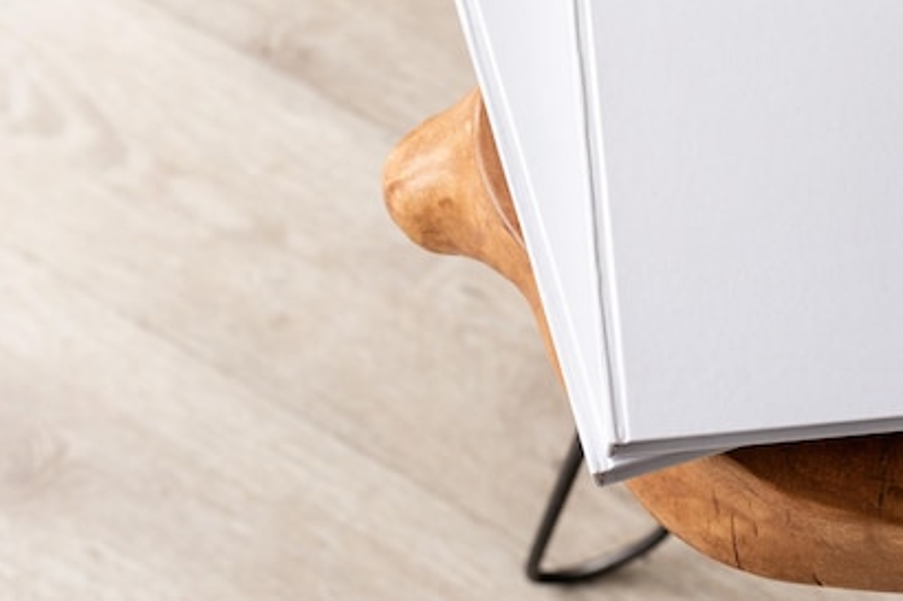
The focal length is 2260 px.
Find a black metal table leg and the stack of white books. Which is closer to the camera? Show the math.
Black metal table leg: pixel (551, 525), depth ≈ 120.4 cm
Stack of white books: pixel (760, 170), depth ≈ 83.5 cm
Comparison: 83.5 < 120.4
Closer to the camera: stack of white books
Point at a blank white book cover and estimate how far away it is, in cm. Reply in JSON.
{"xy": [553, 164], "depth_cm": 85.4}
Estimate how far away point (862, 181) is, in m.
0.83
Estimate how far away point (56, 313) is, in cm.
134.0
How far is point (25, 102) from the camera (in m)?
1.40
